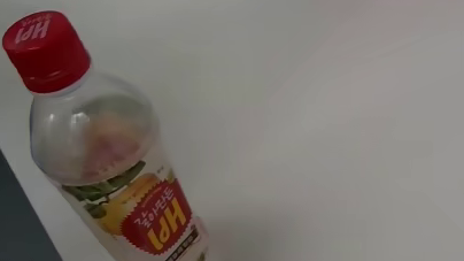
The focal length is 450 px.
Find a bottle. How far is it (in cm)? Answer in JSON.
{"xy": [114, 178], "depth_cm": 22.8}
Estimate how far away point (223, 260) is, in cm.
34.7
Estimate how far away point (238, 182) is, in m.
0.390
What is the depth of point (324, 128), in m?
0.411
